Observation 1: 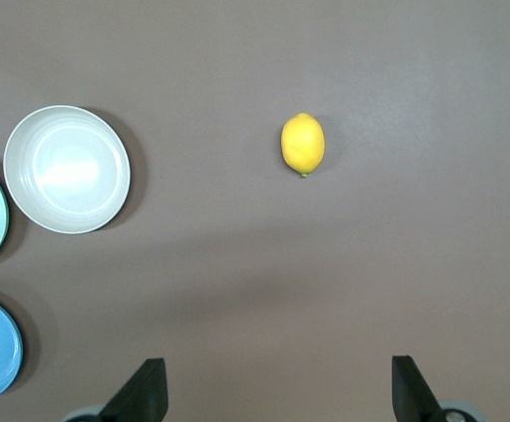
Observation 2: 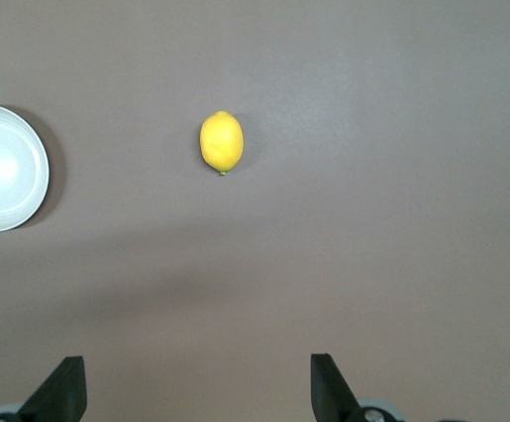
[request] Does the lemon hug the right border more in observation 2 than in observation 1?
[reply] no
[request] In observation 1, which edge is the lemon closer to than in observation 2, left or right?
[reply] right
